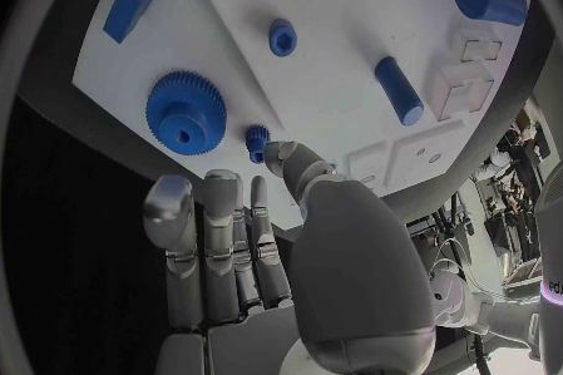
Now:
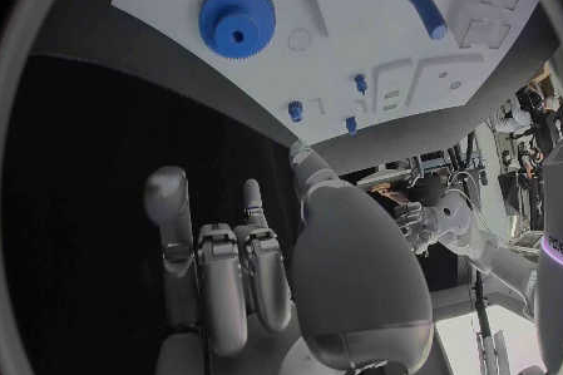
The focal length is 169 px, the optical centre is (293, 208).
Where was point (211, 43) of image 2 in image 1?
[160, 138]
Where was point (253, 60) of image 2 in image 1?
[211, 155]
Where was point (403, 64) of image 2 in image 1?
[376, 149]
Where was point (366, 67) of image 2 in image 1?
[337, 156]
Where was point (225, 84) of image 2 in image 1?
[186, 174]
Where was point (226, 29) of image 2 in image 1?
[170, 128]
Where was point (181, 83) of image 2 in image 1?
[143, 168]
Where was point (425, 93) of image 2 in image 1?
[403, 172]
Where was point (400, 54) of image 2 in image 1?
[373, 139]
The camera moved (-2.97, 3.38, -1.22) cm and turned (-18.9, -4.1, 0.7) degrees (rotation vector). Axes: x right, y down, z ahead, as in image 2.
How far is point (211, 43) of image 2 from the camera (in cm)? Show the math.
In image 1: (160, 138)
Lens distortion: too large to triangulate
Estimated depth: about 10.3 cm
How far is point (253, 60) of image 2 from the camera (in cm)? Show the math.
In image 1: (211, 155)
Lens distortion: too large to triangulate
Estimated depth: about 14.5 cm
